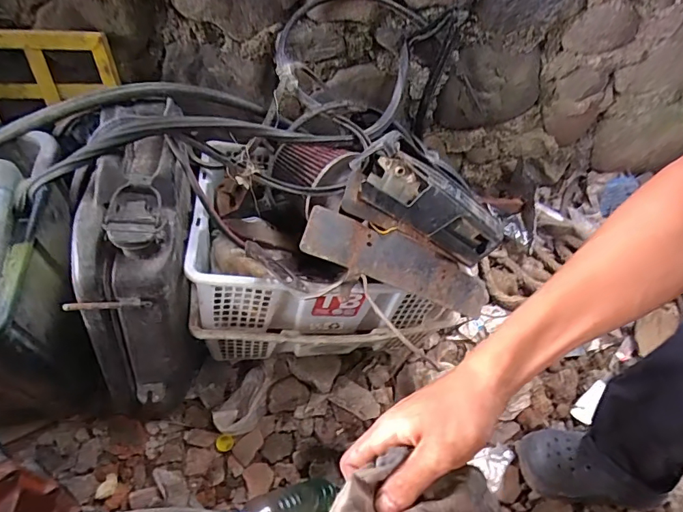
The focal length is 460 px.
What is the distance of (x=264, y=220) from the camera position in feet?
2.553

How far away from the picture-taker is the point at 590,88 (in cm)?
99.4

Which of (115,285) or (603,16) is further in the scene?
(603,16)

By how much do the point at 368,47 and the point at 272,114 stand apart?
27.7cm

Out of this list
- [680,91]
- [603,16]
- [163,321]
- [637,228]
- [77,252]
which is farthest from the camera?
[680,91]

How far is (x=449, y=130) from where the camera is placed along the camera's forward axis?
106.9cm

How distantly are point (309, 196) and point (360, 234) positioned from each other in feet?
0.319

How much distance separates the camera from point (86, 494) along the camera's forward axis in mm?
842

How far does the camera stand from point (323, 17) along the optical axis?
0.848 m

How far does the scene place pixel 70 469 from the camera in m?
0.863

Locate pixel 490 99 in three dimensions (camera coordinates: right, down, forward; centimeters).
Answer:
(33.1, -34.7, 98.4)

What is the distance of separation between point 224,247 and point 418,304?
0.347 meters

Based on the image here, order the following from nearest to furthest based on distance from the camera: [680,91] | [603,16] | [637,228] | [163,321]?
[637,228] → [163,321] → [603,16] → [680,91]

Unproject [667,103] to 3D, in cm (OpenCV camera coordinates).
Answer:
(77.4, -36.3, 102.1)

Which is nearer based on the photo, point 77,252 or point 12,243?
point 77,252

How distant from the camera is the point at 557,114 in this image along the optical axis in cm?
104.7

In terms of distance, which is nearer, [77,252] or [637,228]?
[637,228]

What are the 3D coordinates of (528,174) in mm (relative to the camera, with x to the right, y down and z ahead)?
(485, -211, 1139)

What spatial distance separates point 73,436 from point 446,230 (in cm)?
77.9

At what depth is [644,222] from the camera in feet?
1.024

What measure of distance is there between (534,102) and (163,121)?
814 mm

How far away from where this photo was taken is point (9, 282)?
64.6 cm

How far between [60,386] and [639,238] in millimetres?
857
